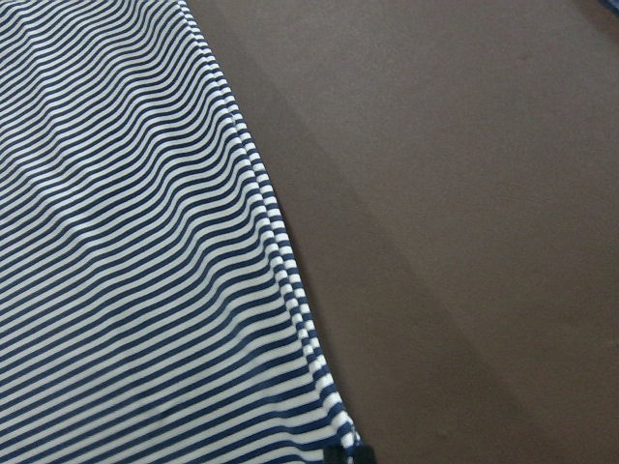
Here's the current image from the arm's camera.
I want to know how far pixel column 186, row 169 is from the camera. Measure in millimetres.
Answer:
237 millimetres.
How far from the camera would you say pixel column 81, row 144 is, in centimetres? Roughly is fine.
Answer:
26 centimetres or so.
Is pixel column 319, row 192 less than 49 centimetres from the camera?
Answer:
yes
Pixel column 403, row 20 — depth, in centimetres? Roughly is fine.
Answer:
I'd estimate 23 centimetres.
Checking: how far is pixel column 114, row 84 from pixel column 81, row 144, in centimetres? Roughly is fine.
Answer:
approx 4 centimetres
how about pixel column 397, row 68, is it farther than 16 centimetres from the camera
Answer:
yes
